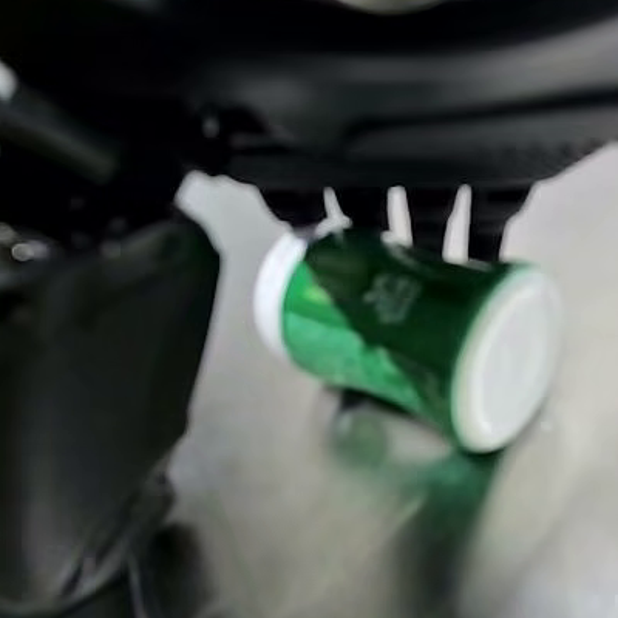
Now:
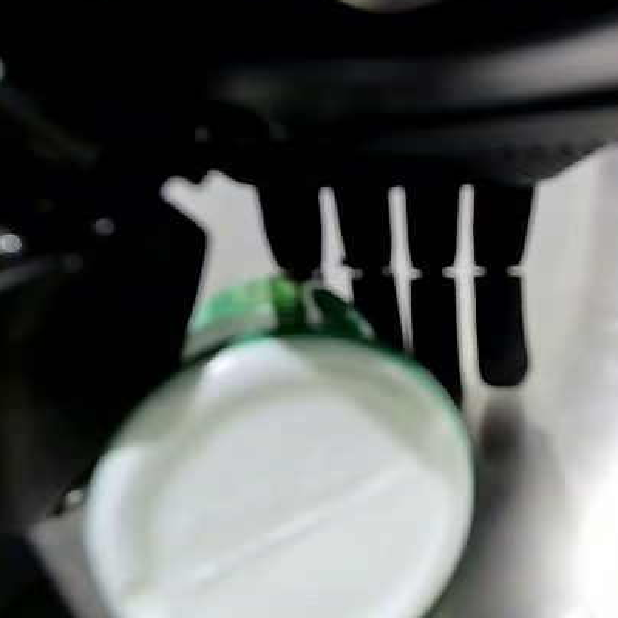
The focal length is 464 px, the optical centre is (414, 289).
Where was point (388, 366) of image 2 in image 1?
moved
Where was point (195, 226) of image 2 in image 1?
on the gripper
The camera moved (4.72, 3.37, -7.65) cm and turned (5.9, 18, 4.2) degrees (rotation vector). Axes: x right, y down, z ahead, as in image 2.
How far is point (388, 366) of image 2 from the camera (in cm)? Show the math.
Match in image 1: it moved, so can't triangulate
Depth ~ 7.4 cm
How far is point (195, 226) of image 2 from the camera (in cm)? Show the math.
Match in image 1: it moves with the camera, so can't triangulate
Depth ~ 6.9 cm
